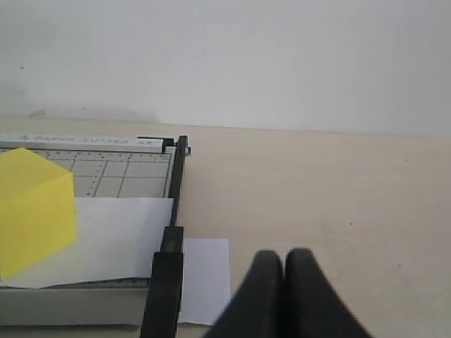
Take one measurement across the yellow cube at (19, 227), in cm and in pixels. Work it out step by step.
Real size ≈ 9.4 cm
Endpoints: (19, 148), (19, 272)
Size in the image = 272 - 148 = 124 px
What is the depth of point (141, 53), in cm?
63.7
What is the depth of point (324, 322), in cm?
8.5
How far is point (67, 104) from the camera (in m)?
0.663
